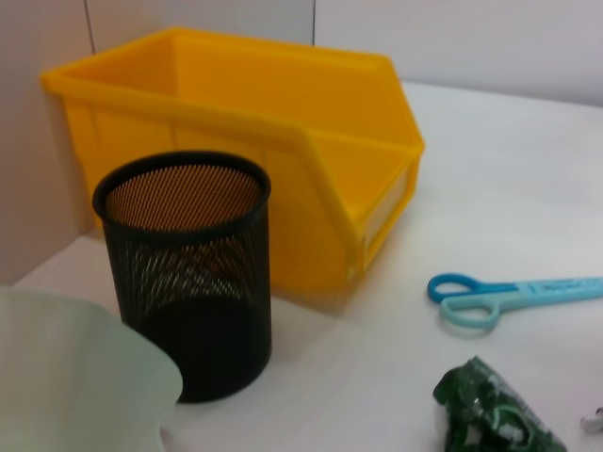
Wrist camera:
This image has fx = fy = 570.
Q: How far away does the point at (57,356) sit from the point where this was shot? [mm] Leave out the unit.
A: 270
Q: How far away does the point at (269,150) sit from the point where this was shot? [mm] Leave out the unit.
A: 314
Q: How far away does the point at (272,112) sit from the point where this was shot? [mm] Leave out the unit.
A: 454
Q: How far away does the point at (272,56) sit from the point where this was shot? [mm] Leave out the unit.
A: 432
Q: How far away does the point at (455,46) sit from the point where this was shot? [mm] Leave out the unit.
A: 703
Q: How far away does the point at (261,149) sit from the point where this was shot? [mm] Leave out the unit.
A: 317
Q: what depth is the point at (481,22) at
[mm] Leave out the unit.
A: 678
